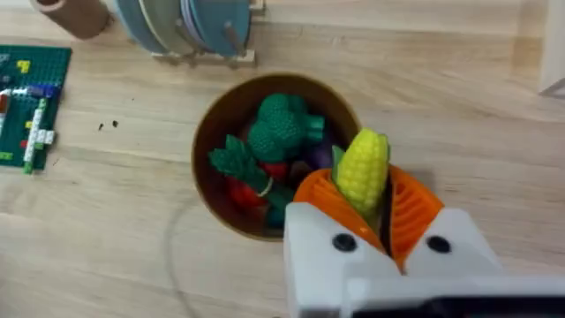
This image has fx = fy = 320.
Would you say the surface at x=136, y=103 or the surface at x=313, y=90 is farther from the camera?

surface at x=136, y=103

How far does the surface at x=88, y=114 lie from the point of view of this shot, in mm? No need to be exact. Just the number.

399

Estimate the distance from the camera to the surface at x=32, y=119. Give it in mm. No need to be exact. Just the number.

403

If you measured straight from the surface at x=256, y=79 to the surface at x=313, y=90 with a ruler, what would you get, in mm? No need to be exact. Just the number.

49

